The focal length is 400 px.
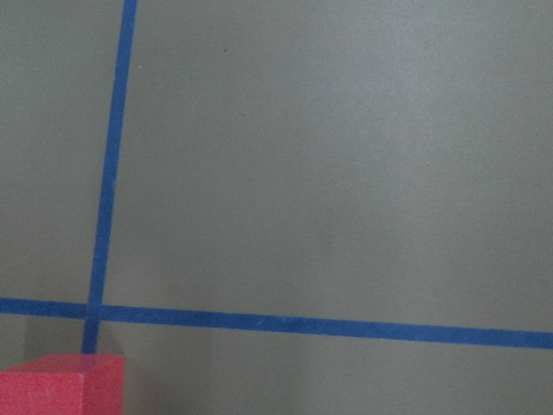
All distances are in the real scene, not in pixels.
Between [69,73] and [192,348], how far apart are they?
21.4 cm

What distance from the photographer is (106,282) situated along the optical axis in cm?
26.5

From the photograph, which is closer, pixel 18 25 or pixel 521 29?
pixel 521 29

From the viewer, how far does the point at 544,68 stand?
0.893 ft

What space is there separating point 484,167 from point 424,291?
0.092 meters

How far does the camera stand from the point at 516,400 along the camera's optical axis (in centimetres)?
24.0

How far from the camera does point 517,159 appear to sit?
0.263 meters

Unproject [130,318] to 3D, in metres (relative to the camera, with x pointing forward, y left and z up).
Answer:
(0.260, 0.095, -0.074)

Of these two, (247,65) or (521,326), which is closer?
(521,326)

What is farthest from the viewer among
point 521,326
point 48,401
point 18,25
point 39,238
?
point 18,25

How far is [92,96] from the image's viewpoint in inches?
11.27

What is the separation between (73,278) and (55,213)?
4.7 centimetres

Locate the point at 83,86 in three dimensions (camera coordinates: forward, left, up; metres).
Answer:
(0.288, 0.140, 0.087)

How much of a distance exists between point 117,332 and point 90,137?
13.5 cm

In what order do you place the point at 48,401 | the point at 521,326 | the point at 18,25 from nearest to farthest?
the point at 48,401
the point at 521,326
the point at 18,25

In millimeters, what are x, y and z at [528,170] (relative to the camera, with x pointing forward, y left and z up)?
(262, -166, 23)

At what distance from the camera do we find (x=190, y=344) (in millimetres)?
256

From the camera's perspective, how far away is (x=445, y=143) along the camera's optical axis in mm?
268

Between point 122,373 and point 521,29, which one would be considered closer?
point 122,373

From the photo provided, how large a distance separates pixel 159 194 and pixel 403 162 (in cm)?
16.7

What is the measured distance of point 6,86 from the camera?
0.291m

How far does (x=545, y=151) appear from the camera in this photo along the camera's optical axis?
10.36 inches

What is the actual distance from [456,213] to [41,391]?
0.862 ft
